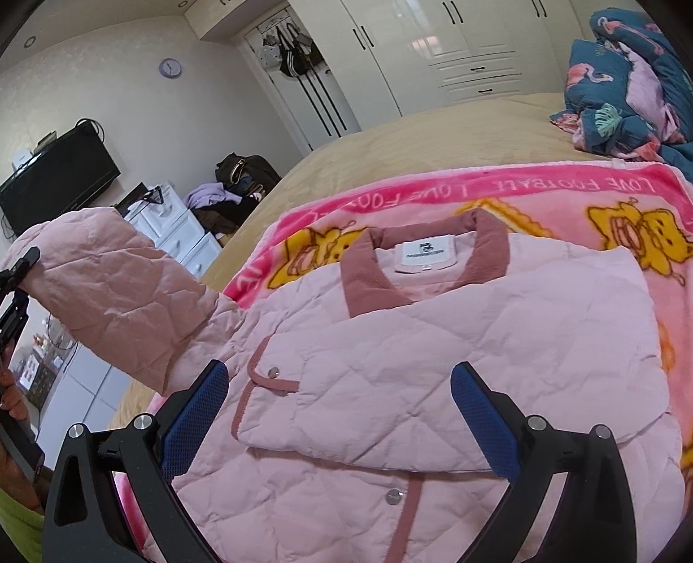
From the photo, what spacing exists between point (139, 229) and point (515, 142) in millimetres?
1663

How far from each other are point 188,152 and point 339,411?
7.505 ft

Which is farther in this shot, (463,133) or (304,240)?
(463,133)

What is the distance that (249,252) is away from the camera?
0.73m

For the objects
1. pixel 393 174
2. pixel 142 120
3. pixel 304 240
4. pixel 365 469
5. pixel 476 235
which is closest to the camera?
pixel 365 469

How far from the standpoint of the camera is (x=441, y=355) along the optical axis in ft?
0.71

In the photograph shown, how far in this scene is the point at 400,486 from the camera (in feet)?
0.58

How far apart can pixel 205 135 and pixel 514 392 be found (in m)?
2.57

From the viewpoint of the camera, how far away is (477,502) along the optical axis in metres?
0.14

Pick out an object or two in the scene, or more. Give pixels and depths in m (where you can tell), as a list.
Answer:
- pink quilted jacket (432, 365): 0.216 m
- crumpled flamingo-print cloth (629, 83)
- tan bedspread (432, 132): 0.916 m
- wall television (55, 181)
- pink cartoon blanket (566, 195): 0.348 m

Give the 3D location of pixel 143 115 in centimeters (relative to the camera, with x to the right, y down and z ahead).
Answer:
(-149.4, -125.4, 133.7)

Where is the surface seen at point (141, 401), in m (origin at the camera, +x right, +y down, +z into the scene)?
(-0.470, 0.274, 0.457)

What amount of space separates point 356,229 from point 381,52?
7.045 feet

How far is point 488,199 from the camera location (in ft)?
1.43

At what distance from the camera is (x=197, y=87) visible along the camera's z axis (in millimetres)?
1774

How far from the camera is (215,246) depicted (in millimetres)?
1539

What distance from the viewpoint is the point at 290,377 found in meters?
0.28

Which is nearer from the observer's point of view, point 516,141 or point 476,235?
point 476,235
